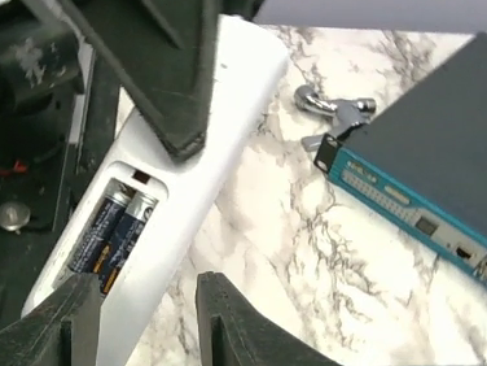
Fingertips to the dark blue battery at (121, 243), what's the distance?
roughly 28 mm
